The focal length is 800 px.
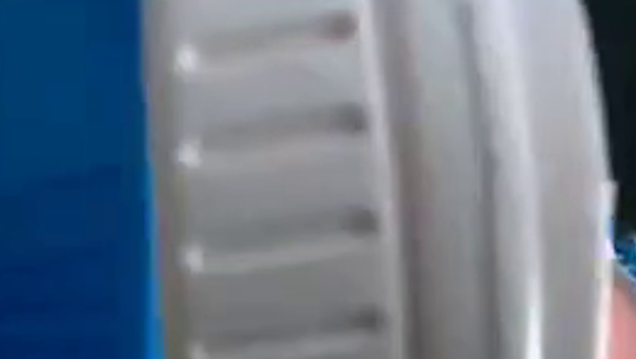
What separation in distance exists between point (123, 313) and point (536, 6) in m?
0.233

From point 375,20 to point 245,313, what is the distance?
0.89 inches

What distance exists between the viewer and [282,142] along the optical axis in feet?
0.184

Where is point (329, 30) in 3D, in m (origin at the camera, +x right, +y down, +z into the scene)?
(0.001, -0.010, 0.057)

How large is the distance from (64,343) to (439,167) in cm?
25.9

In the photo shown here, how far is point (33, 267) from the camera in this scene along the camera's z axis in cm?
30.8

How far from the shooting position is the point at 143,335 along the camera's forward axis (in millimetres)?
260

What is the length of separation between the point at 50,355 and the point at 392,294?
264 mm

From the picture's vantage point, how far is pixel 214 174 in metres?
0.056

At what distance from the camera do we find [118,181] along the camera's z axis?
29.2cm

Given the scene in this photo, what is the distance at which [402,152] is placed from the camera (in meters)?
0.056

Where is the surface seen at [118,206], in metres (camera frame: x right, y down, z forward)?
(-0.073, 0.010, 0.288)

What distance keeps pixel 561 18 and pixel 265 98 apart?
23 mm

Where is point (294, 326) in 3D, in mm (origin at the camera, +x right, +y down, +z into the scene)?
(-2, 10, 55)

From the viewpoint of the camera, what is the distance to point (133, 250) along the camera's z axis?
27.5 centimetres

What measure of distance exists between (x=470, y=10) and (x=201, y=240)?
25 millimetres

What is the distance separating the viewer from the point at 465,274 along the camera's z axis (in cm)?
5.5

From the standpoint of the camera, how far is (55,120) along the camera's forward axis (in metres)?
0.322
